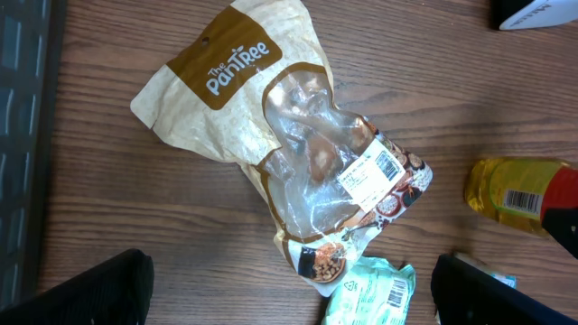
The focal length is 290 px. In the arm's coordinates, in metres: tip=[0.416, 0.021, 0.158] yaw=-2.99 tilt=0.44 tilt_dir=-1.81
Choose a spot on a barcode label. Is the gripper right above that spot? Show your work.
Barcode label: at (520, 201)
Spot straight below the gripper: (255, 191)
Offset right in the picture ≈ 0.200 m
Offset up in the picture ≈ -0.002 m
Picture right, in the arm's axes = (cos(yaw), sin(yaw)) = (cos(-2.99), sin(-2.99)) = (-0.989, -0.151)
Picture up, in the arm's axes = (-sin(yaw), cos(yaw)) = (0.151, -0.989)
Move = offset right · picture right + offset up · picture up = 0.200 · (-0.989, -0.151) + (-0.002) · (0.151, -0.989) = (-0.198, -0.028) m
Target = tip + move = (0.416, 0.021) + (-0.198, -0.028) = (0.218, -0.007) m
Distance to move = √((-0.198)² + (-0.028)²) = 0.200 m
Lined up (within 0.02 m)? 0.200 ≥ 0.02, so no
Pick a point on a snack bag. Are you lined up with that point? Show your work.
Snack bag: at (233, 103)
Spot straight below the gripper: (255, 191)
Offset right in the picture ≈ -0.019 m
Offset up in the picture ≈ 0.069 m
Picture right, in the arm's axes = (cos(yaw), sin(yaw)) = (cos(-2.99), sin(-2.99)) = (-0.989, -0.151)
Picture up, in the arm's axes = (-sin(yaw), cos(yaw)) = (0.151, -0.989)
Move = offset right · picture right + offset up · picture up = -0.019 · (-0.989, -0.151) + 0.069 · (0.151, -0.989) = (0.029, -0.065) m
Target = tip + move = (0.416, 0.021) + (0.029, -0.065) = (0.445, -0.044) m
Distance to move = √(0.029² + (-0.065)²) = 0.071 m
Lined up (within 0.02 m)? 0.071 ≥ 0.02, so no
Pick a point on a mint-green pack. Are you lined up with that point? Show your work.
Mint-green pack: at (374, 292)
Spot straight below the gripper: (255, 191)
Offset right in the picture ≈ 0.103 m
Offset up in the picture ≈ -0.089 m
Picture right, in the arm's axes = (cos(yaw), sin(yaw)) = (cos(-2.99), sin(-2.99)) = (-0.989, -0.151)
Picture up, in the arm's axes = (-sin(yaw), cos(yaw)) = (0.151, -0.989)
Move = offset right · picture right + offset up · picture up = 0.103 · (-0.989, -0.151) + (-0.089) · (0.151, -0.989) = (-0.115, 0.072) m
Target = tip + move = (0.416, 0.021) + (-0.115, 0.072) = (0.301, 0.093) m
Distance to move = √((-0.115)² + 0.072²) = 0.136 m
Lined up (within 0.02 m)? 0.136 ≥ 0.02, so no
